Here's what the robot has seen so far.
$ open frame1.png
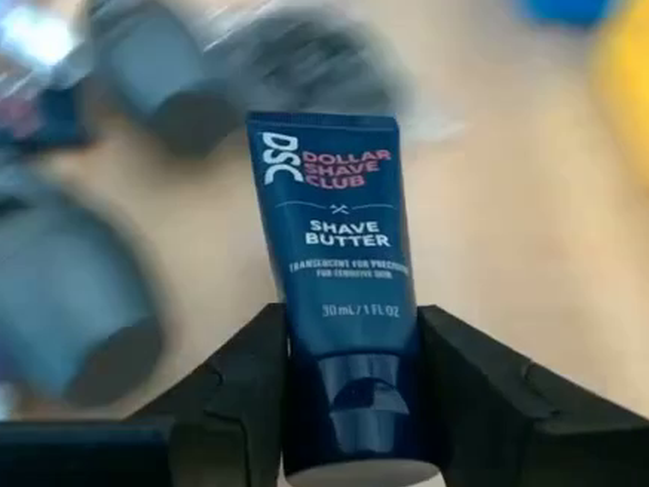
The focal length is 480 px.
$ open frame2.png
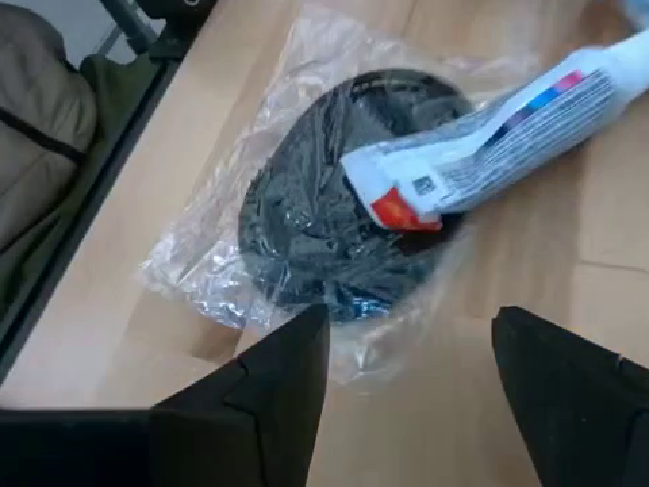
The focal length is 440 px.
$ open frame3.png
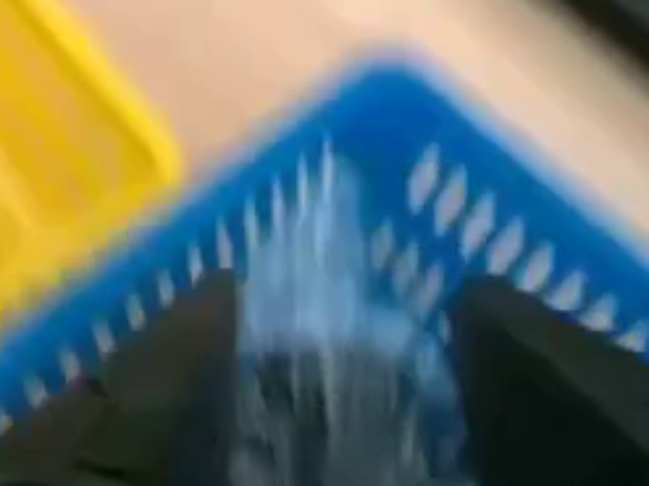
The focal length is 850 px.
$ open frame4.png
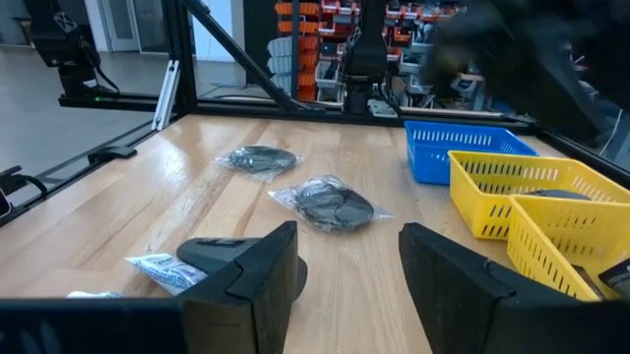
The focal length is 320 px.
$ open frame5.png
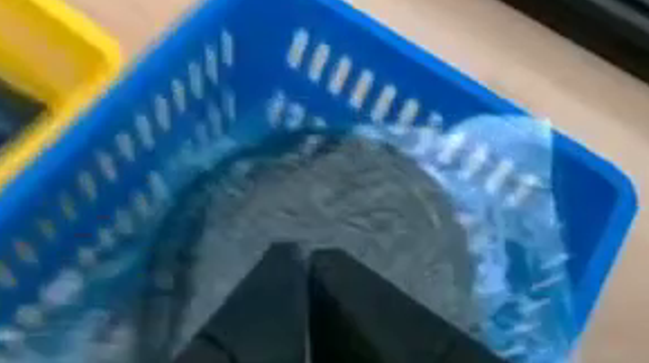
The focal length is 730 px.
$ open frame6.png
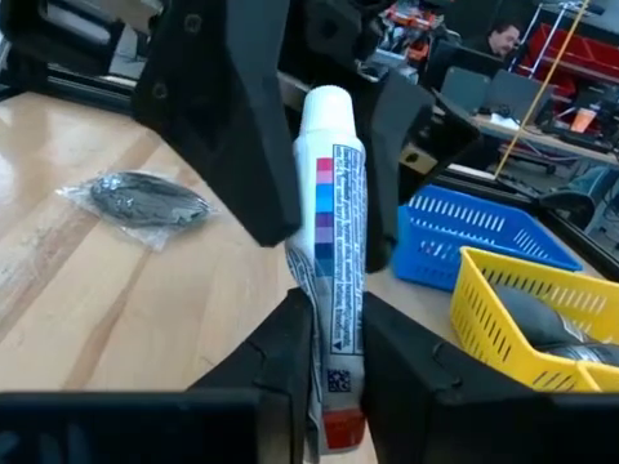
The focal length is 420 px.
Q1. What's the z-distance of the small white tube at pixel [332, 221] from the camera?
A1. 10.3 cm.

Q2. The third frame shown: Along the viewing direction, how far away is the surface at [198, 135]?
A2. 24.8 cm.

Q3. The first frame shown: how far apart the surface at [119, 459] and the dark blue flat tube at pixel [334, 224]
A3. 6.8 cm.

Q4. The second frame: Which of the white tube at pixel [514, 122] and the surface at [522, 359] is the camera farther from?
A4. The white tube at pixel [514, 122].

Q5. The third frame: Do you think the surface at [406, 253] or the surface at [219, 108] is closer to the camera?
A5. The surface at [406, 253].

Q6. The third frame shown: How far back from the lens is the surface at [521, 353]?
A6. 8.6 cm.

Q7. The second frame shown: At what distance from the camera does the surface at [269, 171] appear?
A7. 18.2 cm.

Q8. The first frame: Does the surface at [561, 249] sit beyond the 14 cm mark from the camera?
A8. Yes.

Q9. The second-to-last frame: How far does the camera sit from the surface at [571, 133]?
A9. 27.8 cm.

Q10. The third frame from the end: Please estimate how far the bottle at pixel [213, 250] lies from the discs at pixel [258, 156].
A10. 25.7 cm.

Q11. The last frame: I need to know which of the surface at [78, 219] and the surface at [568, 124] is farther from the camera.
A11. The surface at [568, 124].

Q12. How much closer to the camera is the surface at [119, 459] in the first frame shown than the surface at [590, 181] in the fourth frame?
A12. 33.8 cm.

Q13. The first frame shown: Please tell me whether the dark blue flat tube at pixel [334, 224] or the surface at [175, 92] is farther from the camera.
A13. The surface at [175, 92].

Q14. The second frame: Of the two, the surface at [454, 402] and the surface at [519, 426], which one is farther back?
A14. The surface at [454, 402].

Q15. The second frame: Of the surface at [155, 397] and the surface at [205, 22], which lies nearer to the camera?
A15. The surface at [155, 397].

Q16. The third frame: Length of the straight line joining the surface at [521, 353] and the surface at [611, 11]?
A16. 24.0 cm.

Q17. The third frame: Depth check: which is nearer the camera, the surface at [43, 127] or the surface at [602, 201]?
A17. The surface at [43, 127].

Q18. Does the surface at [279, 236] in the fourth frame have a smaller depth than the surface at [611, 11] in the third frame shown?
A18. Yes.

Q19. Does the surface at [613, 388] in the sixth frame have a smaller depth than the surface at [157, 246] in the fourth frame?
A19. Yes.

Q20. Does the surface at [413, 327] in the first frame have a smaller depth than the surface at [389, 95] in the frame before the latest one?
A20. Yes.

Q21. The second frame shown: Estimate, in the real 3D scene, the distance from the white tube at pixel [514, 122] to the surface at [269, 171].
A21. 9.7 cm.

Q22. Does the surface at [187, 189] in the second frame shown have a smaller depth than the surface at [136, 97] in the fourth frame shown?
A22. Yes.

